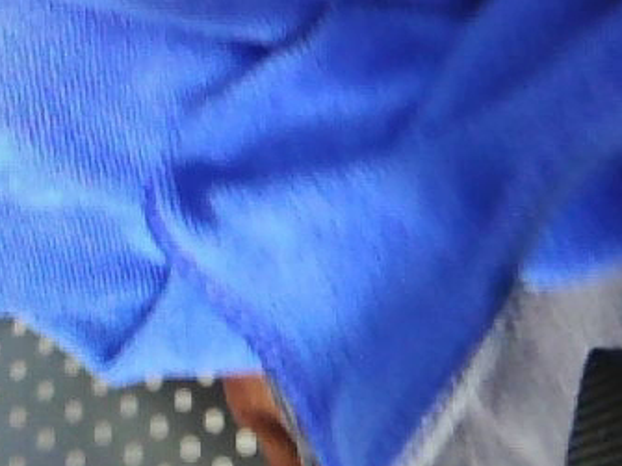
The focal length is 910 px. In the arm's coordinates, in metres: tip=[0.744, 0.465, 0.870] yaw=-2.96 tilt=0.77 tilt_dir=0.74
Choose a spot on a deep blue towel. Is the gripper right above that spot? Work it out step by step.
Deep blue towel: pixel (194, 71)
Where the gripper would land: (371, 248)
Gap right in the image ≈ -0.049 m
Gap up in the image ≈ 0.003 m
Image right, in the arm's axes = (cos(yaw), sin(yaw)) = (cos(-2.96), sin(-2.96)) = (-0.984, -0.181)
Image up, in the arm's axes = (-sin(yaw), cos(yaw)) = (0.181, -0.984)
Move = gap right × image right + gap up × image up = -0.049 × (-0.984, -0.181) + 0.003 × (0.181, -0.984) = (0.049, 0.006) m
Goal = tip + move = (0.744, 0.465) + (0.049, 0.006) = (0.793, 0.471) m
Length of the move = √(0.049² + 0.006²) = 0.049 m
Lined up (within 0.02 m)? 0.049 ≥ 0.02, so no
